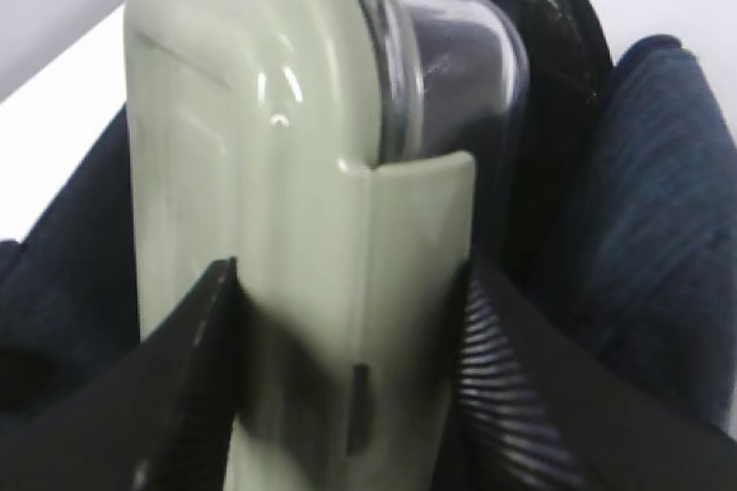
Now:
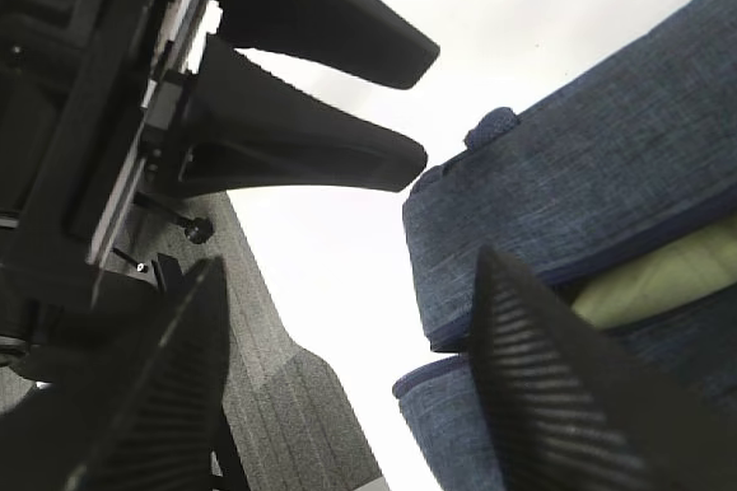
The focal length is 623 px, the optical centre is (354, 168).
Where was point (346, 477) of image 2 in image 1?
out of view
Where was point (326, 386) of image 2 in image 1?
out of view
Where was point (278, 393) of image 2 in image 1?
out of view
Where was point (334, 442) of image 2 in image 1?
out of view
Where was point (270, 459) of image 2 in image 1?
out of view
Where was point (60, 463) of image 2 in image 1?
on the gripper
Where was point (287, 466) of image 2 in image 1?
out of view
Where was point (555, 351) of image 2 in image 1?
on the gripper
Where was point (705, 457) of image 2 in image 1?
on the gripper
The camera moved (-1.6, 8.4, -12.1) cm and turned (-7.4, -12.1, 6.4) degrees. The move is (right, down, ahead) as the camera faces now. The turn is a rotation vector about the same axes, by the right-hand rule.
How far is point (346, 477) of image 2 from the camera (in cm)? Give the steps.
Match in image 1: out of view, so can't triangulate
Depth by eye ≈ 131.3 cm
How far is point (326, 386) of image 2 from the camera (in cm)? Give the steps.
Match in image 1: out of view, so can't triangulate
Depth by eye ≈ 141.5 cm
